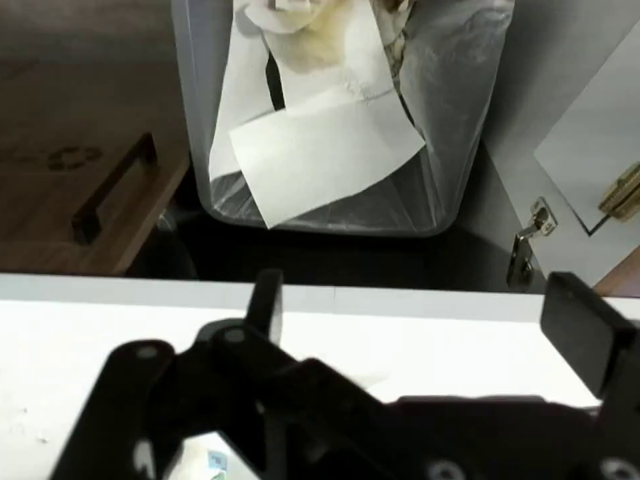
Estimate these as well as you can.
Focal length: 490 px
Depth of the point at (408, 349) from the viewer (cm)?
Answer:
Roughly 44.6 cm.
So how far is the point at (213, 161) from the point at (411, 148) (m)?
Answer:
Roughly 0.300 m.
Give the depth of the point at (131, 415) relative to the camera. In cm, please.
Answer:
Roughly 8.9 cm.
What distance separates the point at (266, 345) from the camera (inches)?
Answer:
Roughly 4.4 in.
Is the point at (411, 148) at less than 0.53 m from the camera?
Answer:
No.
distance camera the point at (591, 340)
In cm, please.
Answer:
Roughly 13.3 cm.
